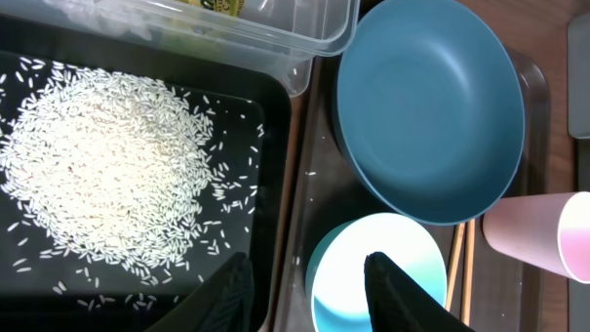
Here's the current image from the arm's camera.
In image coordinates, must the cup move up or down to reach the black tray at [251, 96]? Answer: Up.
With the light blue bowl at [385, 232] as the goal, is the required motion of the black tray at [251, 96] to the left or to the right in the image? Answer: Right.
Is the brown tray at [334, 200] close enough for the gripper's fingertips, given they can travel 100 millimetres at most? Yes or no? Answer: No.
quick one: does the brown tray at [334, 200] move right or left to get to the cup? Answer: Right.
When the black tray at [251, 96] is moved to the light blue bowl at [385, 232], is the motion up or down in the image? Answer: Down.
